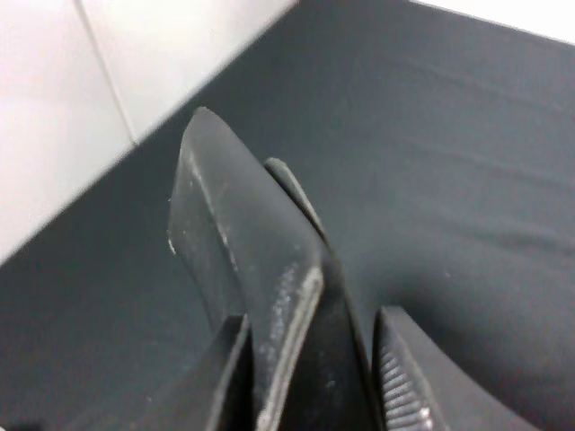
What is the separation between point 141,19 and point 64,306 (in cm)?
28.2

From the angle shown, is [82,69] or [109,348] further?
[82,69]

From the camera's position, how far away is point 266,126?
0.61 metres

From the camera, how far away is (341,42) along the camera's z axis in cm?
70.2

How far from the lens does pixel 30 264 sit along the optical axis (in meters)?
0.50

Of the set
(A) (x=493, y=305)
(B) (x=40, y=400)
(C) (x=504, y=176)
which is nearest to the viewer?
(B) (x=40, y=400)

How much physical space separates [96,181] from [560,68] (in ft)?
1.78

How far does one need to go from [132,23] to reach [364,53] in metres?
0.29

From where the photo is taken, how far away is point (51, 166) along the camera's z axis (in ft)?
1.68

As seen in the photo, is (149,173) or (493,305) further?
(149,173)

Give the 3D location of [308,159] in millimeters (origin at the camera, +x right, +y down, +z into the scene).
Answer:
(16, -62, 570)

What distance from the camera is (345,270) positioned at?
1.572 feet

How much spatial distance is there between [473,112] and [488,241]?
17.9 cm

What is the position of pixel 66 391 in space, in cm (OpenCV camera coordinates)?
(-17.4, 13.2, 42.1)

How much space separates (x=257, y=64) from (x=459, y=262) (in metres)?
0.36

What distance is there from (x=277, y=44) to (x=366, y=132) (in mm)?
200

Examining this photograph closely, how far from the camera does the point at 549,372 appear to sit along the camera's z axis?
0.41 meters

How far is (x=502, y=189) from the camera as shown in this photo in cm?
53.2

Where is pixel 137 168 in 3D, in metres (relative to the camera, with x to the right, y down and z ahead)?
(-0.163, -0.053, 0.573)

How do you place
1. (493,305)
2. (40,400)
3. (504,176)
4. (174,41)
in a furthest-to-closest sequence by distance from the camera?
(174,41) → (504,176) → (493,305) → (40,400)

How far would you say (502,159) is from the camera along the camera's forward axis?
55.7 centimetres

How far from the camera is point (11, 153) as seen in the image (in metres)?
0.47

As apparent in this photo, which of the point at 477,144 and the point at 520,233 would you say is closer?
the point at 520,233
